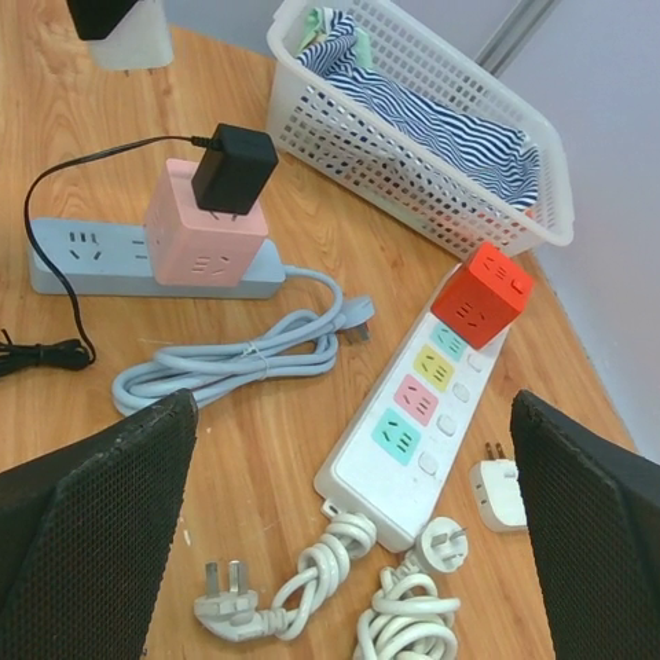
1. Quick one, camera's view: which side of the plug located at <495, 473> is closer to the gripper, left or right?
left
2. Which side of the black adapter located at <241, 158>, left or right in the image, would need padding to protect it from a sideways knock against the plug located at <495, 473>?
right
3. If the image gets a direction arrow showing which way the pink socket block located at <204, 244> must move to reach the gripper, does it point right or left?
right
